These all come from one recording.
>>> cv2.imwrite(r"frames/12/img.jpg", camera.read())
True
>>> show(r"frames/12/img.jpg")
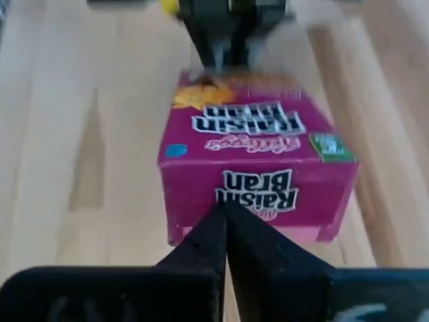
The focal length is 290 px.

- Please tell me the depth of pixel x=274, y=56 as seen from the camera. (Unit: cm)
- ~24.7 cm
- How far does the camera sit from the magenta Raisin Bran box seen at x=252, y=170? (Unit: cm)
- ~9.9 cm
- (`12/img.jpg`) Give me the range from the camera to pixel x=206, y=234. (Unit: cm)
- ~7.5 cm
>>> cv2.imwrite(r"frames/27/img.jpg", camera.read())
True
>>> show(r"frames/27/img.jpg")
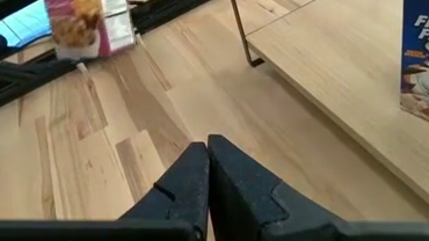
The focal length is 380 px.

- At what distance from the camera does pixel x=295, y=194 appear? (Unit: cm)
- ~7.3 cm
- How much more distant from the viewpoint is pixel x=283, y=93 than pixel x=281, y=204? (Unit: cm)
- ~38.6 cm
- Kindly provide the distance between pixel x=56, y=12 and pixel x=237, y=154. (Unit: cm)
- ~32.8 cm
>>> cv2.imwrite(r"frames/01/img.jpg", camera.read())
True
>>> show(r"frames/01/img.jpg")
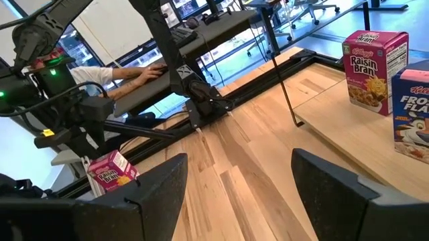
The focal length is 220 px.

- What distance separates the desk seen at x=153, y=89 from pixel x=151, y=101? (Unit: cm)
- ~5.9 cm
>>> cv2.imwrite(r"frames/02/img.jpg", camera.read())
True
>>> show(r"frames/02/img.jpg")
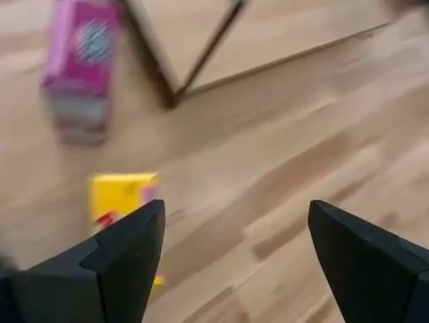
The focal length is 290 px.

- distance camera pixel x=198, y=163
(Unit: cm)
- ~33.6 cm
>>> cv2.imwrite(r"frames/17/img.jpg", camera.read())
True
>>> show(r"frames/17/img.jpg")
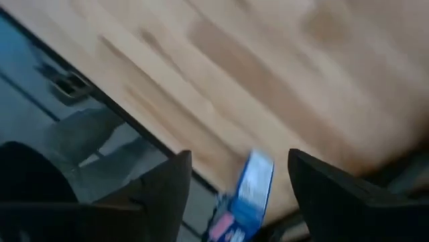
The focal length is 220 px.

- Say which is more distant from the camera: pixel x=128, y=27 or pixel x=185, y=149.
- Pixel x=185, y=149
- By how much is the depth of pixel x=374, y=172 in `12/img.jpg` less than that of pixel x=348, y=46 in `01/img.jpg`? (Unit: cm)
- 14.2 cm
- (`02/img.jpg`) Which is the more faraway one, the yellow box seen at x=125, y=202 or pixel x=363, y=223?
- The yellow box seen at x=125, y=202
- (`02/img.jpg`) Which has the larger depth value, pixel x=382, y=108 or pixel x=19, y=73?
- Pixel x=382, y=108
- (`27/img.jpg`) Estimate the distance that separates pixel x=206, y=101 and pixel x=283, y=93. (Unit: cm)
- ~9.4 cm
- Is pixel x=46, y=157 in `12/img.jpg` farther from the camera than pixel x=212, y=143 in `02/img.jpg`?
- No
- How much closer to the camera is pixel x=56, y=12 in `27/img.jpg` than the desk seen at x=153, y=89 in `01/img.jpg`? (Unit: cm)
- 64.1 cm
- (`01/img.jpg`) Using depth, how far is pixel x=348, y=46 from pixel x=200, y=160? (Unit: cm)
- ~39.2 cm
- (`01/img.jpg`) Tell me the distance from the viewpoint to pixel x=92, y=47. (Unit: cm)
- ~264.1 cm
